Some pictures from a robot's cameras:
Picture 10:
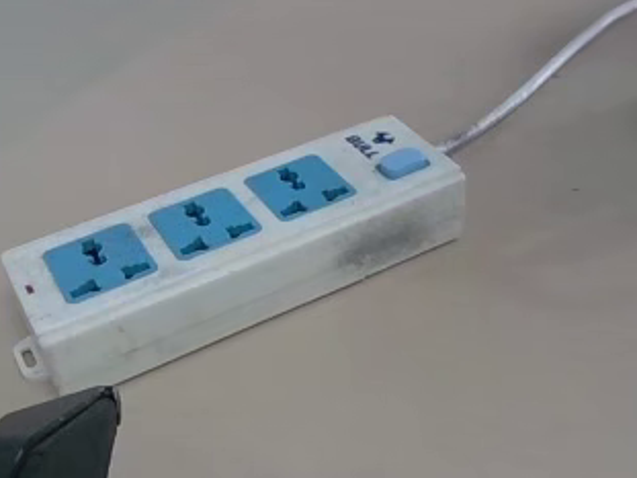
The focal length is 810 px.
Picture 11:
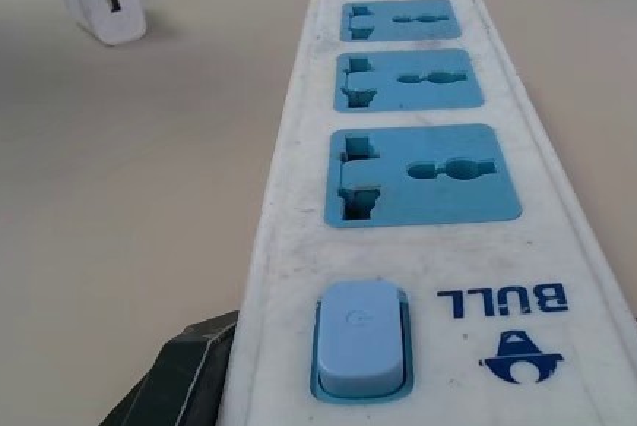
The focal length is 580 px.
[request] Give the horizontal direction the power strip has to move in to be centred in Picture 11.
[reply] Left
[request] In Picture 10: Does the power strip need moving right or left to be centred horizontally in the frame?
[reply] Right
